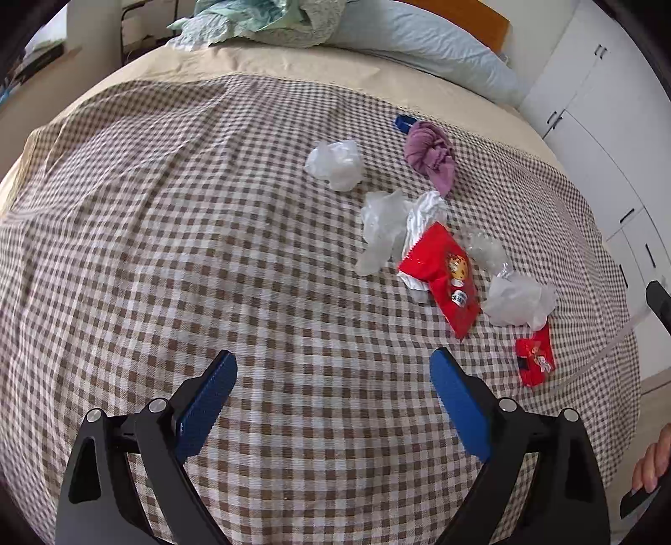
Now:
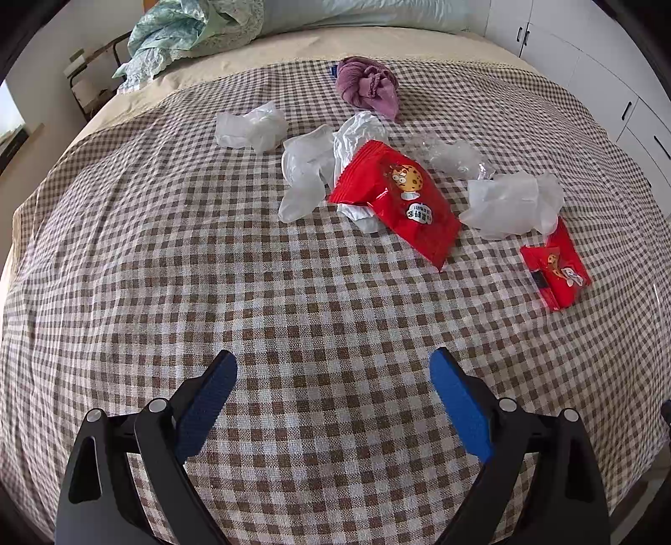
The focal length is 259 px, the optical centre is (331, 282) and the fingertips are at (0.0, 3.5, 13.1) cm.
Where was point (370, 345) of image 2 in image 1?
[411, 391]
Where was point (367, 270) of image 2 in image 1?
[413, 332]
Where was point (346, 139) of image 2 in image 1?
[419, 215]
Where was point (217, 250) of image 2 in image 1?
[300, 284]
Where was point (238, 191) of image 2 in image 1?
[317, 227]
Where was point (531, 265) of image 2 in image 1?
[519, 351]
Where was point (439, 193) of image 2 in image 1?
[472, 282]
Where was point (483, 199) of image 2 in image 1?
[500, 294]
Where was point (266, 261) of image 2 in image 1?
[340, 306]
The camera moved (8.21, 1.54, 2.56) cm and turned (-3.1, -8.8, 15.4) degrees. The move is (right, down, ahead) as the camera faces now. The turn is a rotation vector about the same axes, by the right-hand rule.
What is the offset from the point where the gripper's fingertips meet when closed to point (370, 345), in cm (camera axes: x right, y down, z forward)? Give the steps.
In image 1: (411, 391)
Lens distortion: too large to triangulate
Depth ≈ 13.9 cm
Right of the camera = (x − centre x) × depth ÷ focal length = (370 − 331) × 13.9 ÷ 259 = 2.1 cm
Down from the camera = (y − centre y) × depth ÷ focal length = (345 − 282) × 13.9 ÷ 259 = 3.4 cm
Offset = (right, down, depth) − fingertips = (2.1, 3.4, 13.9) − (0.0, 3.5, 13.1) = (2.1, -0.1, 0.8) cm
Between the fingers? maybe
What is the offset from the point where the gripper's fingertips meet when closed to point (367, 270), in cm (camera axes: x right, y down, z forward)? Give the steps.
In image 1: (413, 332)
Lens distortion: small
Corrected for the turn = (413, 332) rotated by (3.1, 8.8, -15.4) degrees = (468, 290)
Shift in x = 468 − 367 = 101 px
Pixels from centre = 468 − 331 = 137 px
Depth = (focal length × move right − pixels from centre × move ahead) ÷ shift = (259 × 8.21 − 137 × 2.56) ÷ 101 = (2126.39 − 350.72) ÷ 101 = 1775.67 ÷ 101 = 17.6 cm
Right of the camera = (x − centre x) × depth ÷ focal length = (367 − 331) × 17.6 ÷ 259 = 2.4 cm
Down from the camera = (y − centre y) × depth ÷ focal length = (270 − 282) × 17.6 ÷ 259 = -0.8 cm
Offset = (right, down, depth) − fingertips = (2.4, -0.8, 17.6) − (0.0, 3.5, 13.1) = (2.4, -4.3, 4.5) cm
Between the fingers? no
